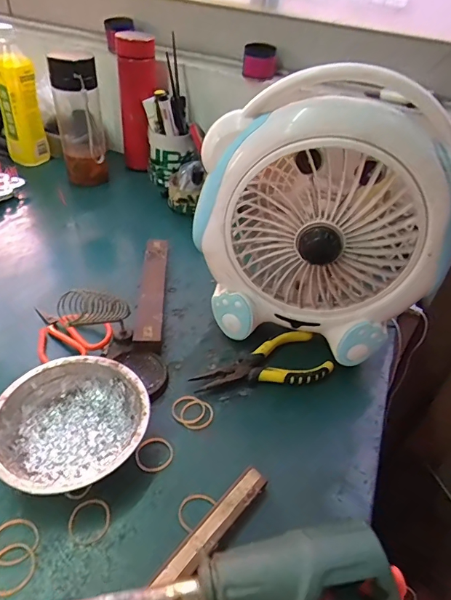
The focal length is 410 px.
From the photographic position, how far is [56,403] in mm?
390

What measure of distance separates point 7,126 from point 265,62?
45.3 cm

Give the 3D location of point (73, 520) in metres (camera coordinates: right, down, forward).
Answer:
(-0.119, 0.173, 0.321)

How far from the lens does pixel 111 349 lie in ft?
1.45

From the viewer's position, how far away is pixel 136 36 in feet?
2.15

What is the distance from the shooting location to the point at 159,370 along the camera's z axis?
0.43 m

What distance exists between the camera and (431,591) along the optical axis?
0.84 meters

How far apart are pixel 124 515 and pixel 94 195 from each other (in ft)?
1.92

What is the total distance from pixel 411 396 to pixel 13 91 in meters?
0.97

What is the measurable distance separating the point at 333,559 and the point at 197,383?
25.2 cm

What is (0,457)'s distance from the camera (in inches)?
12.60

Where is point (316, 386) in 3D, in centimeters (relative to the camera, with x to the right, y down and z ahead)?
(9.7, 9.3, 44.0)

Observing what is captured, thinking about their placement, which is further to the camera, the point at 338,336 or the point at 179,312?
the point at 179,312

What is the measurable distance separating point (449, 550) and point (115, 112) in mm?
1077

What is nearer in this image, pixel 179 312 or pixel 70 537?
pixel 70 537

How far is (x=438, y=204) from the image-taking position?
351mm

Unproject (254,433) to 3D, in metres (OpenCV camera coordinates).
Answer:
(0.028, 0.128, 0.392)

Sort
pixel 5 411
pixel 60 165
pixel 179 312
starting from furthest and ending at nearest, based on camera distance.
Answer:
pixel 60 165, pixel 179 312, pixel 5 411

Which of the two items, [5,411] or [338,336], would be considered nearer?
[5,411]

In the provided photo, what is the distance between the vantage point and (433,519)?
836mm

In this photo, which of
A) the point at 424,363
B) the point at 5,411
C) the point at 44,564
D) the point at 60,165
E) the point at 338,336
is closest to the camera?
the point at 44,564

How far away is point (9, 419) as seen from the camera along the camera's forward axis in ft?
1.15

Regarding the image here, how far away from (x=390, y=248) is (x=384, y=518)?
0.76m
